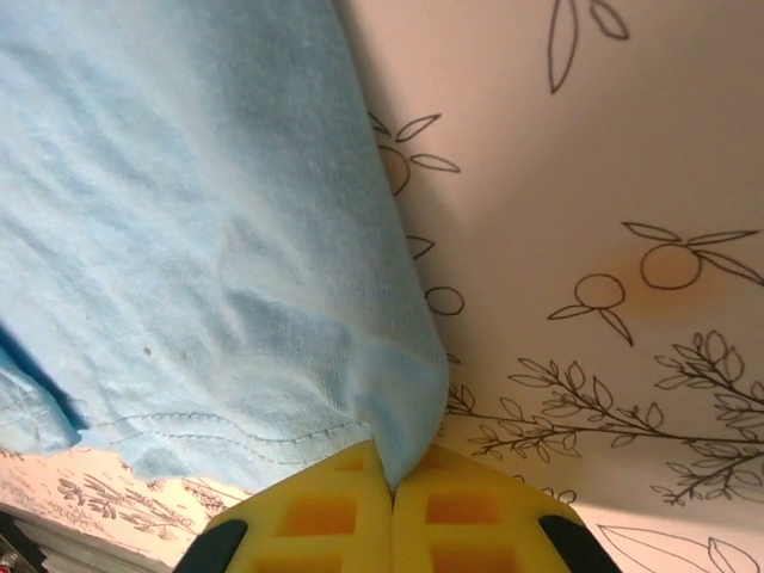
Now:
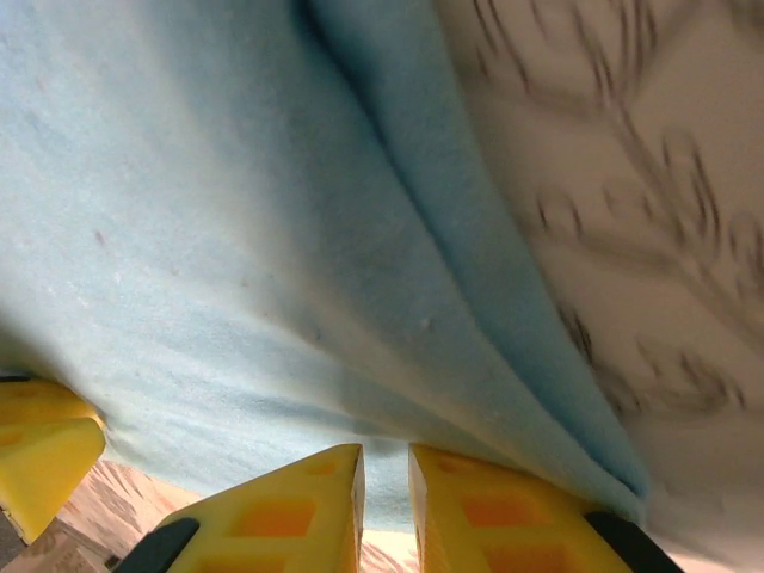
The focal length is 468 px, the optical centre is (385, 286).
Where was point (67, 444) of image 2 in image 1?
out of view
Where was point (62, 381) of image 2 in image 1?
out of view
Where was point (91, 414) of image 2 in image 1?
out of view
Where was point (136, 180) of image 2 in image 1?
out of view
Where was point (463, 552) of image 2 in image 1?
on the gripper
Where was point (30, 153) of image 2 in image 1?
out of view
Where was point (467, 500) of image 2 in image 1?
on the gripper
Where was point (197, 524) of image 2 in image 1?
on the gripper
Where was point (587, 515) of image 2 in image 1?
on the gripper
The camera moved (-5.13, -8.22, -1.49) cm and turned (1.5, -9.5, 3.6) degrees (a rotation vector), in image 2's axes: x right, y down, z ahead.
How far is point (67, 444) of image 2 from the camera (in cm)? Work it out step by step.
Match in image 1: out of view, so can't triangulate
Depth by eye ≈ 17.0 cm
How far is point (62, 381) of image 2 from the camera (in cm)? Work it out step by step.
Match in image 1: out of view, so can't triangulate
Depth by eye ≈ 19.0 cm
